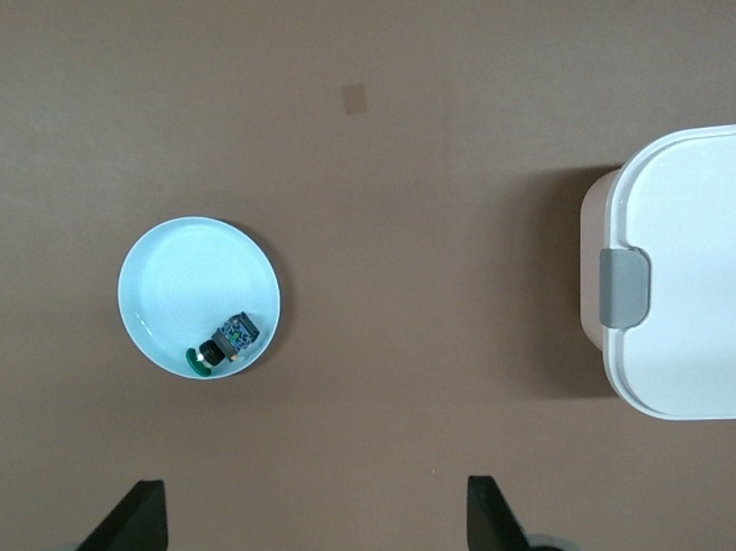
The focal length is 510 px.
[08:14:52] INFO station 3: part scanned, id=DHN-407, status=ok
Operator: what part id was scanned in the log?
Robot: the scanned part id was DHN-407.
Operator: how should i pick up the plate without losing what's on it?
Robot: grip it by the rim on the empty side and keep it level so the little item doesn't slide off.
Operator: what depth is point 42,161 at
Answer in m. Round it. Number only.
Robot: 0.56
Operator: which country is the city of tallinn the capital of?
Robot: tallinn is the capital of estonia.
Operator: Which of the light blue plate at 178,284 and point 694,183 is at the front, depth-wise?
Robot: point 694,183
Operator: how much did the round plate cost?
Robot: can't tell from the photo
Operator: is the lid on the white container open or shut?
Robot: the lid looks shut.
